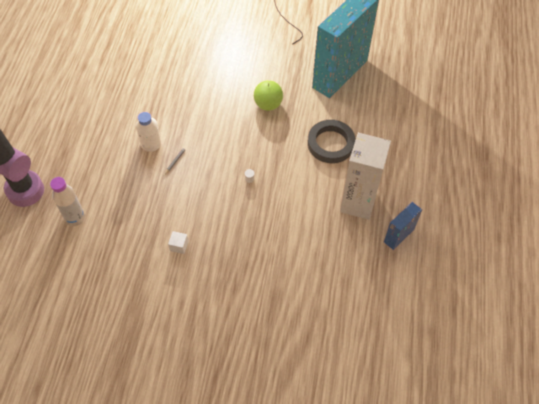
Camera distance of the bottle at [147, 132]?

1.50 m

Based on this photo, what's the distance between the box at [364, 175] and the cube at [178, 242]?

0.42 m

Can you measure the spot at [151, 121] to the bottle at [147, 132]?

0.03 m

Give an estimate of the distance between the spot at [407, 234] and the spot at [360, 215].

0.11 m

What's the camera depth reading for the cube at [178, 242]?

1.40 m

How far away does the box at [364, 175] sit from the point where this was shot?

1.33 m

